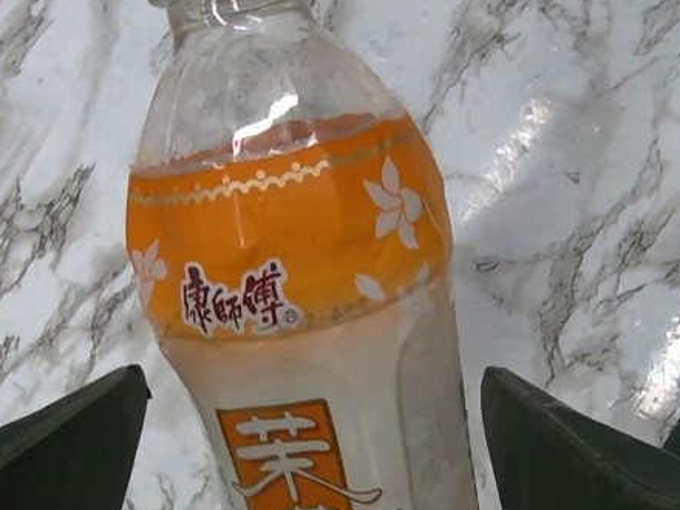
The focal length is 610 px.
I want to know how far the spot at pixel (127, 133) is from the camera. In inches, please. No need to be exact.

The spot at pixel (127, 133) sits 16 inches from the camera.

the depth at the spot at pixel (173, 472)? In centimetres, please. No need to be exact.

Relative to the camera, the spot at pixel (173, 472) sits at a depth of 34 centimetres.

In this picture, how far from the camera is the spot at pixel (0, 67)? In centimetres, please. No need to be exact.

Along the camera's viewing axis, the spot at pixel (0, 67) is 44 centimetres out.

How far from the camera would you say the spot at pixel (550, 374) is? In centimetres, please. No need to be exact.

From the viewpoint of this photo, the spot at pixel (550, 374) is 32 centimetres away.

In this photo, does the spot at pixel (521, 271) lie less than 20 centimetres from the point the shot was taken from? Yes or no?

No.

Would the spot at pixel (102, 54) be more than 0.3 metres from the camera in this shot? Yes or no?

Yes.

